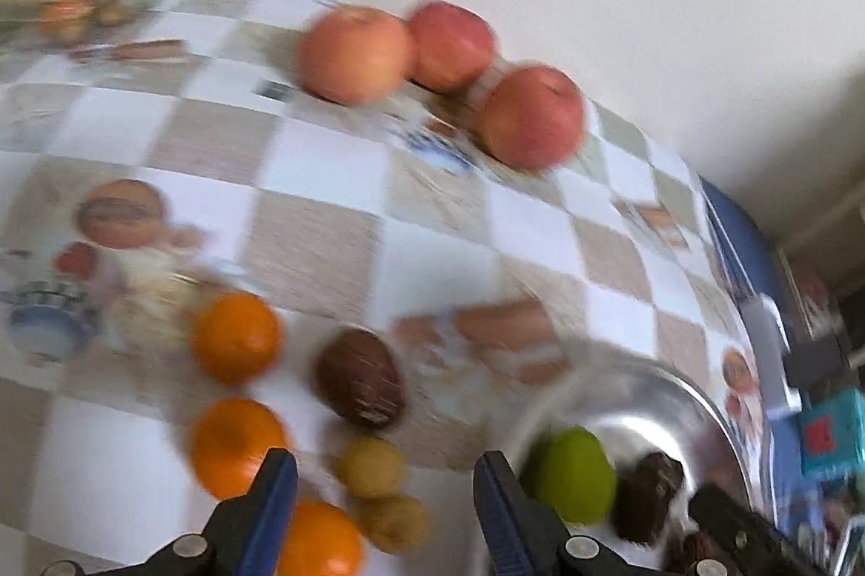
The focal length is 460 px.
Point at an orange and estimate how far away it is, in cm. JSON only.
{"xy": [321, 558], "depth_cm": 14.3}
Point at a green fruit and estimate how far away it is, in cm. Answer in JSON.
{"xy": [577, 478], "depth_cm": 18.4}
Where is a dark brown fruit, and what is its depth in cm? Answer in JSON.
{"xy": [358, 381], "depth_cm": 17.5}
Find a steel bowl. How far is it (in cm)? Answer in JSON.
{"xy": [634, 405], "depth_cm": 23.4}
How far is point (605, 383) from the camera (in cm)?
21.7
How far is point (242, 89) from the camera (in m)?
0.247
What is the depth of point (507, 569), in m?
0.083
